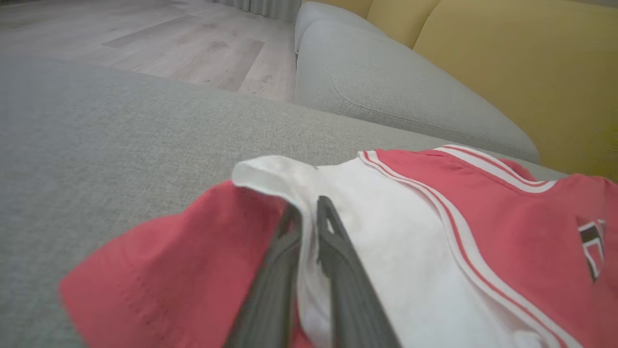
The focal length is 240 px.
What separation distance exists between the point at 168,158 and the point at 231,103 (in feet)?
0.34

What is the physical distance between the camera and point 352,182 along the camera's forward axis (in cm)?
15.1

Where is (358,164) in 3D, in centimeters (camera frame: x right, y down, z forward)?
(3.6, -1.5, 17.5)

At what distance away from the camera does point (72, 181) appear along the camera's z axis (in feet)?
0.37

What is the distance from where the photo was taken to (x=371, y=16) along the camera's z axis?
205.3 centimetres

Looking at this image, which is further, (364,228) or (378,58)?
(378,58)

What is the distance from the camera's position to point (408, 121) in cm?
45.2

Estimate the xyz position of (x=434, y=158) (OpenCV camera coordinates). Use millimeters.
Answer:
(104, -22, 194)

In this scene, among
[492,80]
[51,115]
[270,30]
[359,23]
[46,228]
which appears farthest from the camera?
[270,30]

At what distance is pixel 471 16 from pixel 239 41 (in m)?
1.49

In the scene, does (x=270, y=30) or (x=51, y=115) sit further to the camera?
(x=270, y=30)

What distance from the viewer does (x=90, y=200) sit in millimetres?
106

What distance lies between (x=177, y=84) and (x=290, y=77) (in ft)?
4.31

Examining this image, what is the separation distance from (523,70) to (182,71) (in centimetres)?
133.0

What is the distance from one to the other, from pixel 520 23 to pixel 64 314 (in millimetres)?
1127

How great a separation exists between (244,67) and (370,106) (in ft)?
3.80

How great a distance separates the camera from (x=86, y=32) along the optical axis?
1.18 metres

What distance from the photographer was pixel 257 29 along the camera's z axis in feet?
7.29

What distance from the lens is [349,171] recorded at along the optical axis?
164mm

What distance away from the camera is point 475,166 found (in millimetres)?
188

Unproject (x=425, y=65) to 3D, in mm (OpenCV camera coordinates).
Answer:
(387, -396, 773)

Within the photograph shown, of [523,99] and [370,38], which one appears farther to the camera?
[370,38]

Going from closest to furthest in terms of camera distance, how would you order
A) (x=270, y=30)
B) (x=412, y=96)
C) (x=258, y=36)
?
(x=412, y=96)
(x=258, y=36)
(x=270, y=30)
